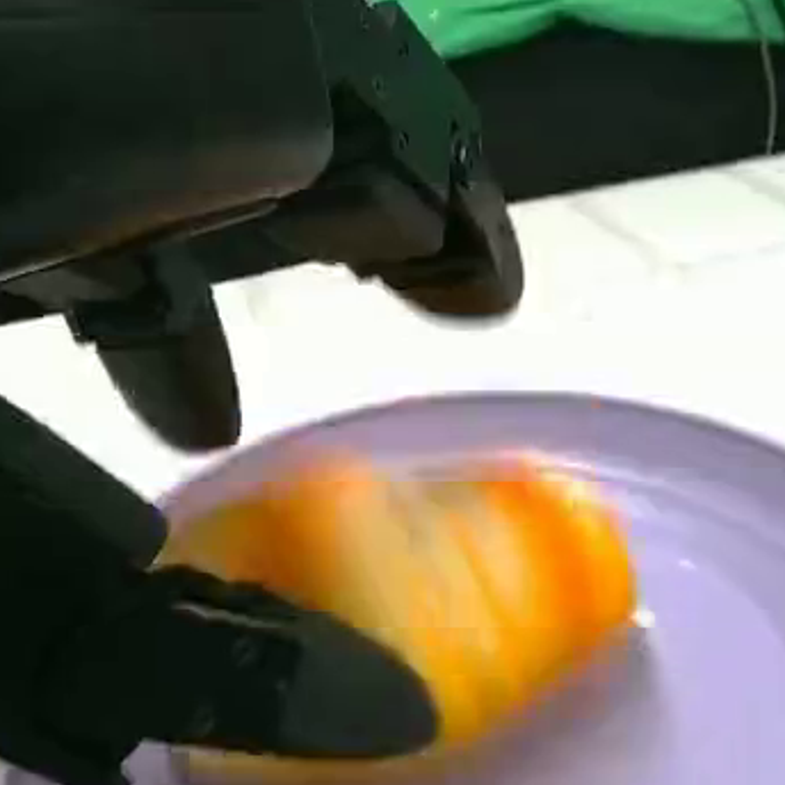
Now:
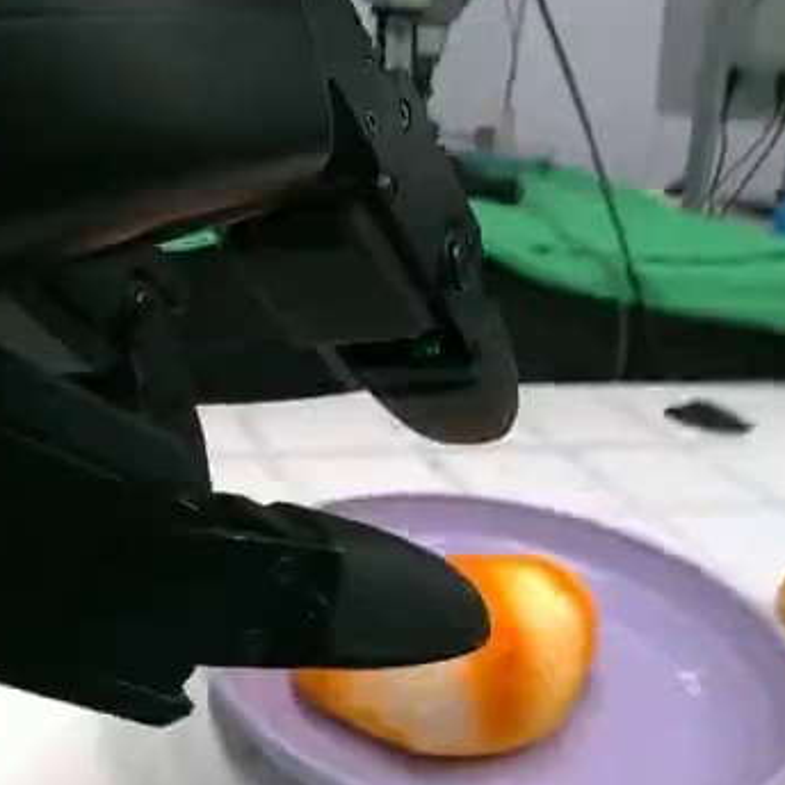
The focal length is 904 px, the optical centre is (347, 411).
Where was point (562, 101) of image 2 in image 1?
out of view
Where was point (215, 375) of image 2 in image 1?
[238, 236]
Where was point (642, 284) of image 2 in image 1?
out of view
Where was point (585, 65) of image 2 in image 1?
out of view
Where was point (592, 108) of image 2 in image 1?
out of view
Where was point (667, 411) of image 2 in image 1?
out of view
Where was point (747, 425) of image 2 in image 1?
out of view
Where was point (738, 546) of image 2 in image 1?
out of view
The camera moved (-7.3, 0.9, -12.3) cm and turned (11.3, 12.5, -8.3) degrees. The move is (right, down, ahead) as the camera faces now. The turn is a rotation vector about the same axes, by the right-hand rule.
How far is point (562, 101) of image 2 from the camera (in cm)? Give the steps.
Match in image 1: out of view, so can't triangulate
Depth ≈ 184.4 cm
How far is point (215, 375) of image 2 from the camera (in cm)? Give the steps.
Match in image 1: (238, 236)
Lens distortion: small
Corrected for the turn = (238, 236) rotated by (-11.3, -12.5, 8.3) degrees = (48, 384)
Shift in x = 48 - 215 = -167 px
Pixels from centre = 48 - 347 = -299 px
Depth = (focal length · move right - pixels from centre · move ahead) / shift = (904 · (-7.3) - (-299) · (-12.3)) / (-167) = (-6599.2 - 3677.7) / (-167) = -10276.9 / (-167) = 61.5 cm
